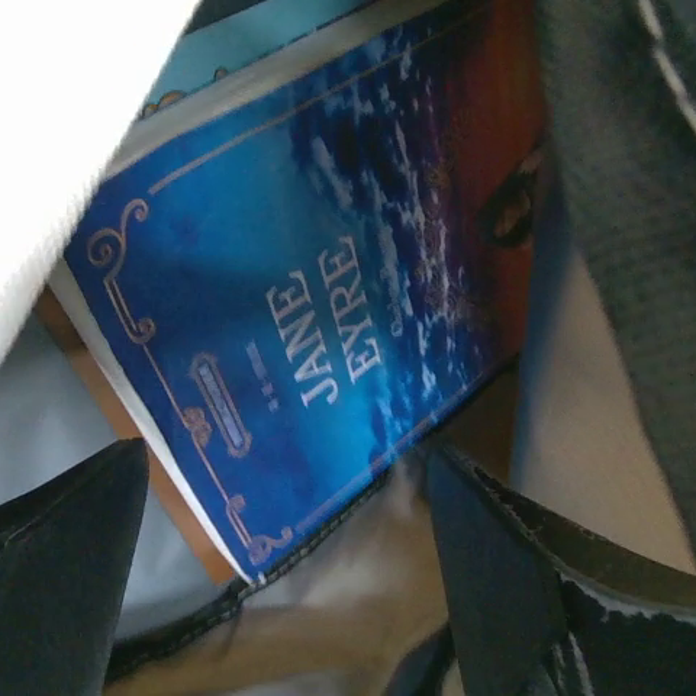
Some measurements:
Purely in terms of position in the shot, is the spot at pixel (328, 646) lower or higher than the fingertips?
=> Lower.
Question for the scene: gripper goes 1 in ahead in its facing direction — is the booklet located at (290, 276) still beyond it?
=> Yes.
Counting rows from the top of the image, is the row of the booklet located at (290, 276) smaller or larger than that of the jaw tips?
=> Smaller.
